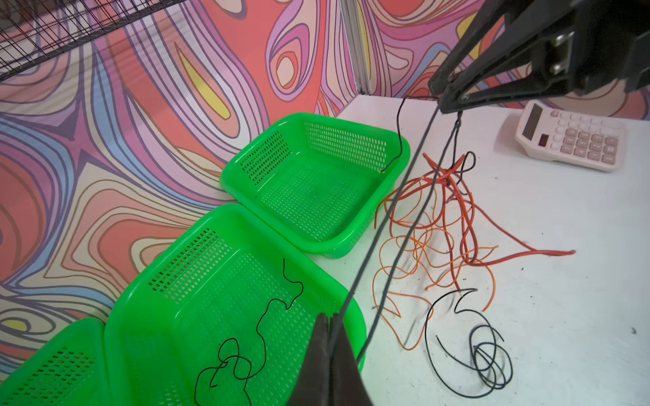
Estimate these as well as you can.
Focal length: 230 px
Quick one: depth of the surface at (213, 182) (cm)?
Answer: about 53.5 centimetres
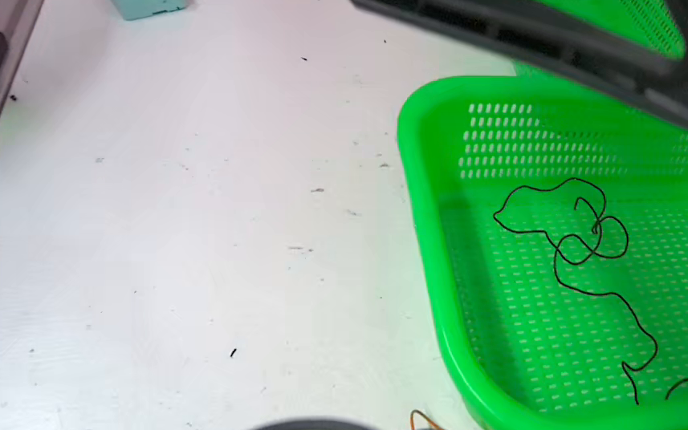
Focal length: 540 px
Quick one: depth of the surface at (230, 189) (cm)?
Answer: about 45.4 centimetres
